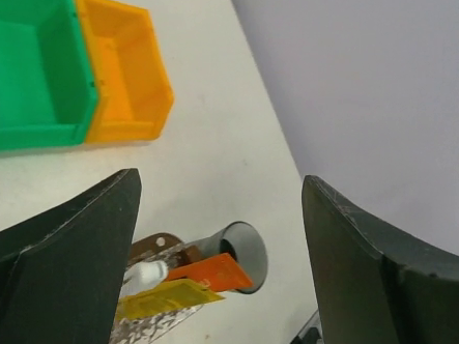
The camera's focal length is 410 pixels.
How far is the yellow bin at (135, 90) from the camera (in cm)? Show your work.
Physical span ≈ 18.2 cm
Edge pixels: (120, 3), (131, 140)
Span in the image = √((131 - 120)² + (140 - 3)²) = 137 px
Distance from the camera = focal length · physical span / span in the image = 410 · 18.2 / 137 = 54.5 cm
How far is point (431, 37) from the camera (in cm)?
76.5
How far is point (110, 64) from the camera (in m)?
0.59
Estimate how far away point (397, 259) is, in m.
0.07
